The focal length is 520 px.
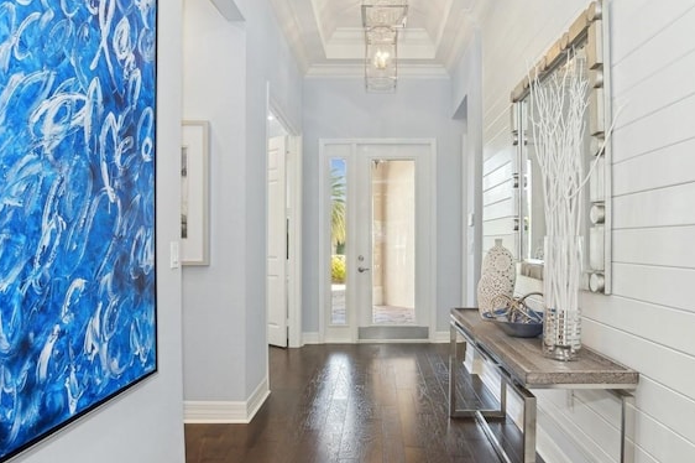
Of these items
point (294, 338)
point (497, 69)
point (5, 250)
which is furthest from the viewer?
point (294, 338)

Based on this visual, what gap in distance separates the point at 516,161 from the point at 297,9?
2369 mm

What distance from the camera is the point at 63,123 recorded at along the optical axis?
1.39 metres

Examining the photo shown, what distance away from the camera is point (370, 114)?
5948mm

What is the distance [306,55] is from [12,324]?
4.73 m

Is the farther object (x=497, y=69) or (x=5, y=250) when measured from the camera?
(x=497, y=69)

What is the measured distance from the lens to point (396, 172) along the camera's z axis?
5.99 meters

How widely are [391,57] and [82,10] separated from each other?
3.10 metres

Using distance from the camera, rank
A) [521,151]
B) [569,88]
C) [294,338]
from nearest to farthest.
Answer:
[569,88]
[521,151]
[294,338]

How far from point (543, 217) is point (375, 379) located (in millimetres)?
2202

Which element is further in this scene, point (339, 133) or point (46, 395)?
point (339, 133)

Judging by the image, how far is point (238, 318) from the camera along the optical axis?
336 centimetres

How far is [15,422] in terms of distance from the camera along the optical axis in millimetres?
1219

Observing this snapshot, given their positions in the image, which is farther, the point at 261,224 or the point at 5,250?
the point at 261,224

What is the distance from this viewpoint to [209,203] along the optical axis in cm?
336

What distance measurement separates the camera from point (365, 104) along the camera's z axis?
594 cm

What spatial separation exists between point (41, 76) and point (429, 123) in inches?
196

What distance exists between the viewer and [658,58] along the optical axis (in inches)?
66.1

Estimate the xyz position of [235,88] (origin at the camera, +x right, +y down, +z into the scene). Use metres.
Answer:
(-0.71, -0.91, 3.36)

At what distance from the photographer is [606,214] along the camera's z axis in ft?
6.58

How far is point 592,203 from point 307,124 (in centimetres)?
423

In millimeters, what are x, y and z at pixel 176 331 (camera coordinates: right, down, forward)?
(-732, 426, 2245)

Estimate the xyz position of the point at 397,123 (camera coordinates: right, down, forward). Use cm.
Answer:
(57, -122, 594)
